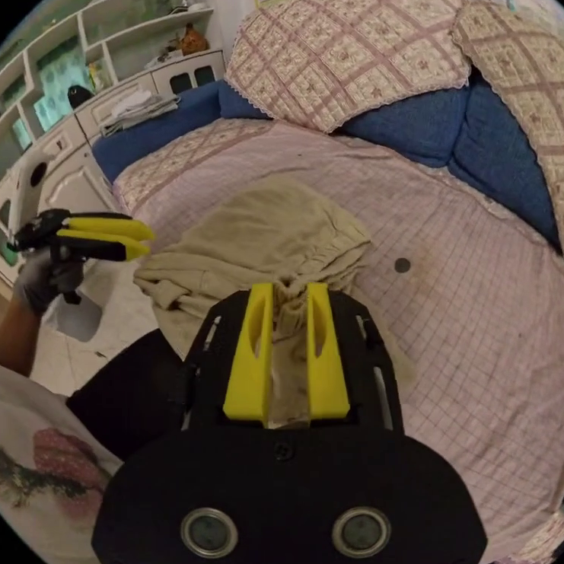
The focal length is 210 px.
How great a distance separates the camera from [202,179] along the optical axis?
550mm

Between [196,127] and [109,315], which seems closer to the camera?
[196,127]

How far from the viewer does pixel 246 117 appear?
2.755ft

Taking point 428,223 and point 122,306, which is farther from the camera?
point 122,306

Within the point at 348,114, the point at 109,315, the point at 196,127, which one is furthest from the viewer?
the point at 109,315

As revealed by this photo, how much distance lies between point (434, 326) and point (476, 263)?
0.566 feet

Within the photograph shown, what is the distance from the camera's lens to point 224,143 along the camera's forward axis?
692mm

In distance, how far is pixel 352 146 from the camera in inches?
20.74

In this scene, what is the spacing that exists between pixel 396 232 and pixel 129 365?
0.485 metres

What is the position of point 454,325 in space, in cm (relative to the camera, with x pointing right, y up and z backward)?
(25.6, -6.4, -24.7)

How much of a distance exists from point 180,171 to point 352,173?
0.554 m

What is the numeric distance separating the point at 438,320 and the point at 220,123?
1199mm

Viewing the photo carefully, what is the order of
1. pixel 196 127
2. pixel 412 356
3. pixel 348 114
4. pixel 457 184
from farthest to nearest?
pixel 196 127
pixel 348 114
pixel 457 184
pixel 412 356

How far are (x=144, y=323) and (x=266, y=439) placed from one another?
4.190 ft

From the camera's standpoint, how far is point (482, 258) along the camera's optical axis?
29.2cm

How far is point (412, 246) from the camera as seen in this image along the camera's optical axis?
32.8 cm

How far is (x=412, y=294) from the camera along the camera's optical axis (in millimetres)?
284

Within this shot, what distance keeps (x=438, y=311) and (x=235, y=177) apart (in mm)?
539

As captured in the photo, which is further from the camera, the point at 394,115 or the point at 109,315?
the point at 109,315

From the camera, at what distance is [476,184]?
1.282ft

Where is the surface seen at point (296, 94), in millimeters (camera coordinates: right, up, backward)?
(36, 651, -569)

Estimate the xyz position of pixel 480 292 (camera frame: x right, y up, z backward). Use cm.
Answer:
(33.5, -1.7, -26.1)

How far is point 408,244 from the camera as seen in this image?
1.086 ft
